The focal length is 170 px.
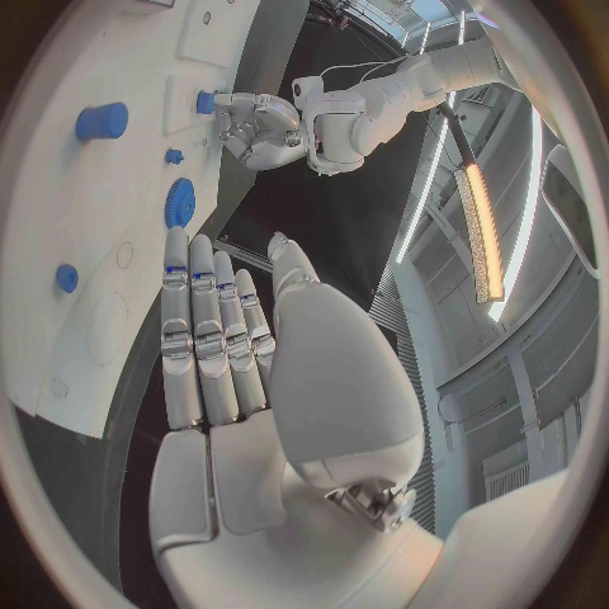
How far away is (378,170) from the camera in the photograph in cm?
101.1

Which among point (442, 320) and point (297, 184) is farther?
point (442, 320)

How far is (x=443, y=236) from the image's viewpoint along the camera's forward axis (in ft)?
7.573

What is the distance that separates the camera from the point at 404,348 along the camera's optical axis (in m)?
1.392

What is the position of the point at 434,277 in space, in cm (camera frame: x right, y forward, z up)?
(229.6, 234.6, 36.8)

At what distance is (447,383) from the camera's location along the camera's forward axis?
1.351 metres

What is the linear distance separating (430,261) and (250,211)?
10.007 ft

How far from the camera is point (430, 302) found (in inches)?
85.22

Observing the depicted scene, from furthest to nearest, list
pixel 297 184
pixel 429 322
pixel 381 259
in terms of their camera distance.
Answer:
pixel 429 322 → pixel 381 259 → pixel 297 184

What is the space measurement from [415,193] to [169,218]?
389.1 centimetres

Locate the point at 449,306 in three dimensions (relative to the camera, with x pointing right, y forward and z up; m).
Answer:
(2.293, 2.001, -0.024)

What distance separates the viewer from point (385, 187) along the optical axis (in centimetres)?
105.9

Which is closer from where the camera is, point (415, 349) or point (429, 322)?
point (415, 349)

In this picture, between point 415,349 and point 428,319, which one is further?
point 428,319

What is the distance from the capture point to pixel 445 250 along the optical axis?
2.221 meters

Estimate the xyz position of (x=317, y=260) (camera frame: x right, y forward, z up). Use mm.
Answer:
(142, 1224, 254)

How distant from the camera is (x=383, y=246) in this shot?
1.229 m

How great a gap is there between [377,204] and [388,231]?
0.197 meters

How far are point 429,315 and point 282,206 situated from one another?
2.182 m

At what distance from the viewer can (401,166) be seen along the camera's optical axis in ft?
3.307

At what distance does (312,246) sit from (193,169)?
1028 millimetres

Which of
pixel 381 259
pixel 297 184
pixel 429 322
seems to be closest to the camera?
pixel 297 184

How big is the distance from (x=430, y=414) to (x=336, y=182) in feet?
5.554
